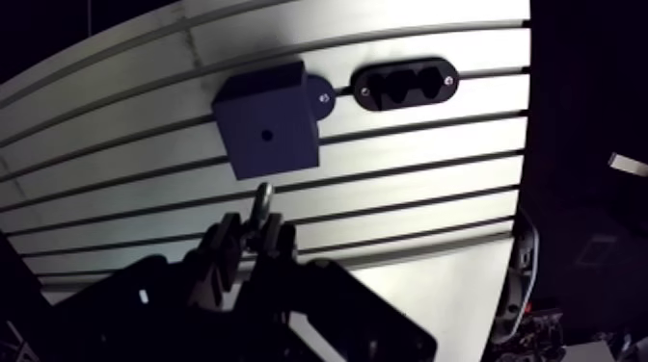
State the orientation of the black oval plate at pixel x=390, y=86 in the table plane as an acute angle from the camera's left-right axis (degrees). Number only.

11

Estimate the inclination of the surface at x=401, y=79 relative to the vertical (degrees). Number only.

14

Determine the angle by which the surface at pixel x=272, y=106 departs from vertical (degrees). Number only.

89

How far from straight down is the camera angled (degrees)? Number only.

33

